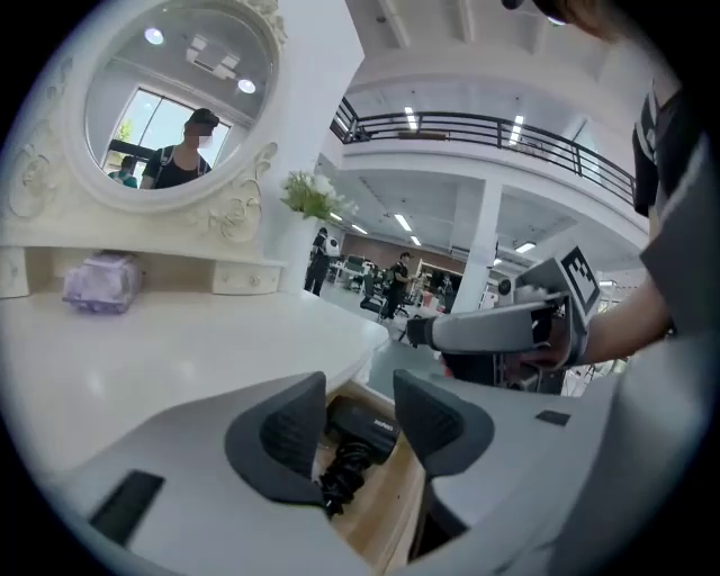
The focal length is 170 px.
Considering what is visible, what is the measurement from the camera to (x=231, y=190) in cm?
33.2

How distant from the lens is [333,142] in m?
2.245

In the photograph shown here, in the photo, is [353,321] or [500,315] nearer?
[500,315]

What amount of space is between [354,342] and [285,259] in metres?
0.302

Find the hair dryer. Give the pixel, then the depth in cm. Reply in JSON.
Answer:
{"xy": [367, 425], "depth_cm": 20.7}

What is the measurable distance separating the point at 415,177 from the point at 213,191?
106.37 inches

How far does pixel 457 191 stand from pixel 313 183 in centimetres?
293.0

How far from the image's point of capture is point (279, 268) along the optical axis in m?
0.426

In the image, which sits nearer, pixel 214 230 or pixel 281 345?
pixel 281 345

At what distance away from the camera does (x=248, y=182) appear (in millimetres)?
360

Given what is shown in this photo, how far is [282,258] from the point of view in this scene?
453 mm

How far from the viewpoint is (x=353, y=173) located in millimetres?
2665

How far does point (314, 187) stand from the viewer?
0.395 meters

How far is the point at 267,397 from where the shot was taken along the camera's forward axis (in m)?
0.069

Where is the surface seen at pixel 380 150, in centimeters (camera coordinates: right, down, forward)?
(34.6, -208.9, 220.8)

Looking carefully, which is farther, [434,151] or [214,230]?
[434,151]

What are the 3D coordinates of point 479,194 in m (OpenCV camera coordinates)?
(1.912, -1.437, 2.152)

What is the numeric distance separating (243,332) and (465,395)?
0.282 metres
